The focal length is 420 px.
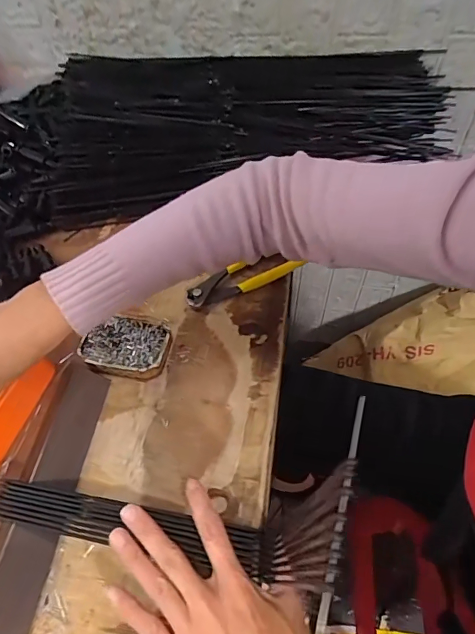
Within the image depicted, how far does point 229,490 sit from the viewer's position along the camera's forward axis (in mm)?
356

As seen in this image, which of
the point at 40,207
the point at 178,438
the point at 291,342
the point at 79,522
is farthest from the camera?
the point at 291,342

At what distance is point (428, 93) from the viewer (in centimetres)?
58.2

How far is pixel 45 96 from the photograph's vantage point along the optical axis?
0.646 metres

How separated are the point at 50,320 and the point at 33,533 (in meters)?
0.170

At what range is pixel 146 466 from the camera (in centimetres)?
37.3

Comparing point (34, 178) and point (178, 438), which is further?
point (34, 178)

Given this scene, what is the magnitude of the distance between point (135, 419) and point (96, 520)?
0.095 m

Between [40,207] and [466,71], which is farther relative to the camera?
[466,71]

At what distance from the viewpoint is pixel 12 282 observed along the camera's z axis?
480 mm

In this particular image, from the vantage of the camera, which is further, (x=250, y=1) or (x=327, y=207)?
(x=250, y=1)

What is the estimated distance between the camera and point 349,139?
22.66 inches

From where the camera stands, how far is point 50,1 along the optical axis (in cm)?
60.8

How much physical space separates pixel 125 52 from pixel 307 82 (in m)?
0.294

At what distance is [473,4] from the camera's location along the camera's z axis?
0.541 meters

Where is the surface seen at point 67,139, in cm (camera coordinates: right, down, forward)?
(-22.9, -24.0, 56.3)

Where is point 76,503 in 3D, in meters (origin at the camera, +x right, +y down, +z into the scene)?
(-0.129, 0.149, 0.334)

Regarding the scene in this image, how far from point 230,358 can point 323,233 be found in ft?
0.530

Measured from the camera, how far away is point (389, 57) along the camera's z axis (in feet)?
1.921

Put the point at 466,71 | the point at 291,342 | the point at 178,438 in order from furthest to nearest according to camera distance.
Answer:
the point at 291,342 → the point at 466,71 → the point at 178,438

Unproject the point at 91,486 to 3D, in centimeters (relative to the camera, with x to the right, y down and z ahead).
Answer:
(-12.7, 14.7, 36.3)

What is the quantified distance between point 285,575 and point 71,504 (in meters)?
0.176

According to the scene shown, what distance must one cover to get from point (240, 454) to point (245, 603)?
0.113m
